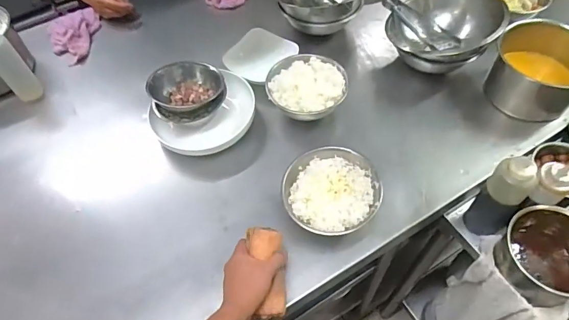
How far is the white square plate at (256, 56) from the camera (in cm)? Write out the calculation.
Opposite edges: (222, 60), (299, 49)
Physical size ≈ 18.1 cm
Size in pixels = √((299 - 222)² + (60 - 49)²) = 78 px
Focal length ≈ 400 px
Depth = focal length × physical size / size in pixels = 400 × 18.1 / 78 = 92.8 cm
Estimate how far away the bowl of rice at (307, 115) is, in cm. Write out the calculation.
Opposite edges: (265, 87), (348, 87)
Physical size ≈ 17.8 cm
Size in pixels = 348 - 265 = 83 px
Depth = focal length × physical size / size in pixels = 400 × 17.8 / 83 = 85.8 cm
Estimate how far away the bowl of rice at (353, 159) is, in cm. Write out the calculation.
Opposite edges: (281, 191), (383, 191)
Physical size ≈ 18.6 cm
Size in pixels = 383 - 281 = 102 px
Depth = focal length × physical size / size in pixels = 400 × 18.6 / 102 = 72.9 cm
